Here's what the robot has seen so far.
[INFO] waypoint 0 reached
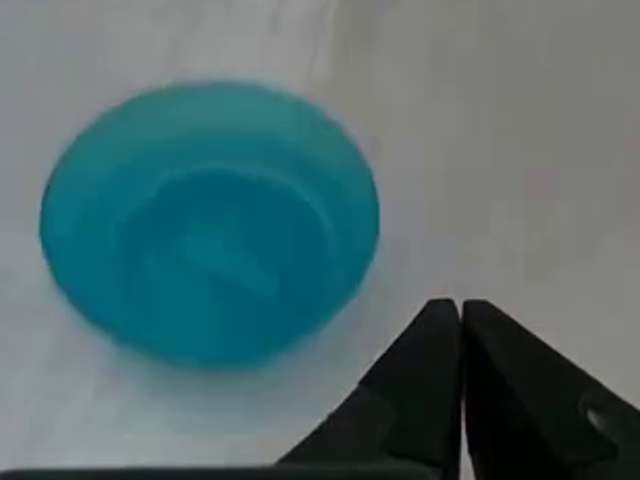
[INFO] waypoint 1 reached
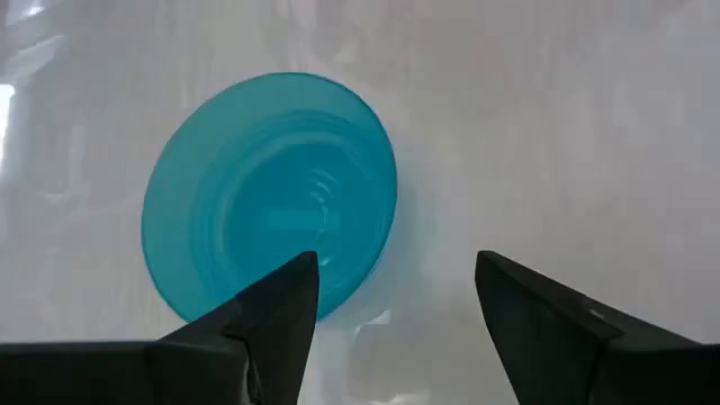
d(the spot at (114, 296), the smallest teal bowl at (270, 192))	4.2 in.
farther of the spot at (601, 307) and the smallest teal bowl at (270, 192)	The smallest teal bowl at (270, 192).
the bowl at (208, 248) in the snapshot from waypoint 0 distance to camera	10.7 in.
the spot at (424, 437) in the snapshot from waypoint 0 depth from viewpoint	2.5 in.
